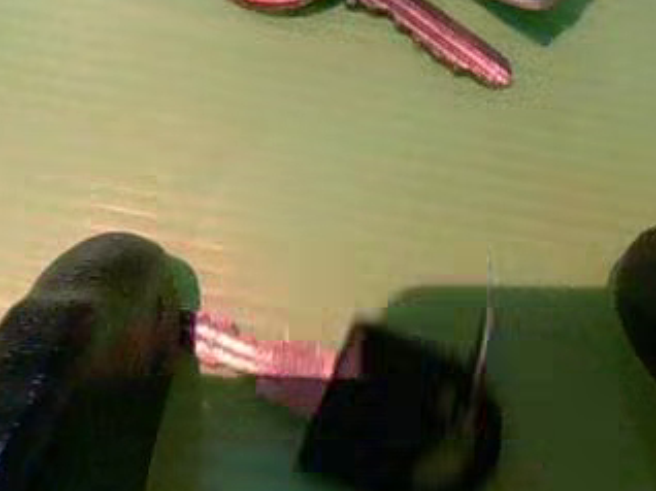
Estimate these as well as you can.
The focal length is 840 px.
Input: Looking at this photo, would you say the black-headed key at <388, 405> is nearer to the camera than the spot at pixel <638, 44>?
A. No
B. Yes
Output: B. Yes
Input: What depth does the camera see the spot at pixel <619, 324> at?
A. 16.3 cm
B. 7.8 cm
C. 11.3 cm
Output: C. 11.3 cm
Input: need distance the spot at pixel <638, 44> to the black-headed key at <388, 405>
A. 7.2 cm
B. 3.6 cm
Output: A. 7.2 cm
